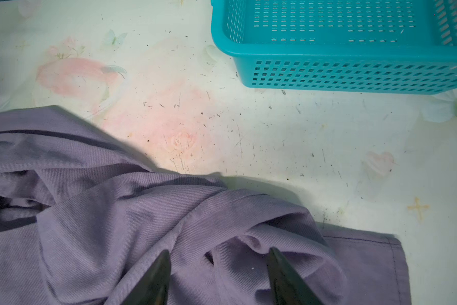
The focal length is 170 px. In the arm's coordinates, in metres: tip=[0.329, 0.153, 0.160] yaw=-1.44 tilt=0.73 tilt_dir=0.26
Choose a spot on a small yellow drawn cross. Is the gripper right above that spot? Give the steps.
Small yellow drawn cross: at (417, 207)
Going straight down, the gripper lands at: (224, 232)
Offset right in the picture ≈ 0.247 m
Offset up in the picture ≈ 0.024 m
Picture right, in the arm's axes = (cos(yaw), sin(yaw)) = (cos(-1.44), sin(-1.44)) = (0.130, -0.991)
Picture up, in the arm's axes = (-sin(yaw), cos(yaw)) = (0.991, 0.130)
Move = offset right × picture right + offset up × picture up = 0.247 × (0.130, -0.991) + 0.024 × (0.991, 0.130) = (0.056, -0.242) m
New position = tip + move = (0.329, 0.153) + (0.056, -0.242) = (0.385, -0.089) m
Distance to move = √(0.056² + (-0.242)²) = 0.248 m
Lined up (within 0.02 m)? 0.248 ≥ 0.02, so no
